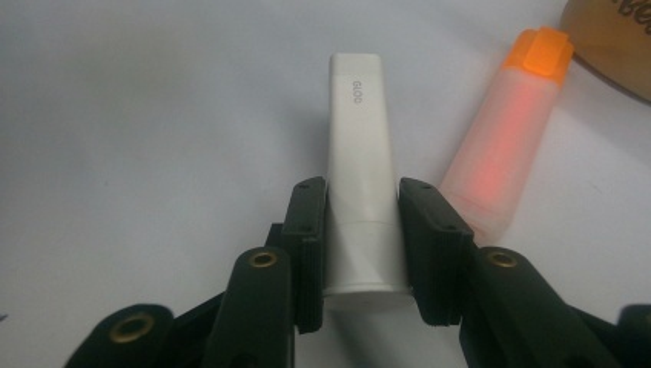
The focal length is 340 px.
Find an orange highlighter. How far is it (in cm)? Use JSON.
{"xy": [510, 121], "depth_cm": 13.1}
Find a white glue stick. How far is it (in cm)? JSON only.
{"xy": [358, 167], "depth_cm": 8.9}
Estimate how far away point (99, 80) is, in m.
0.159
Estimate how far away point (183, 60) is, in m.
0.168
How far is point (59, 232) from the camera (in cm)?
11.8
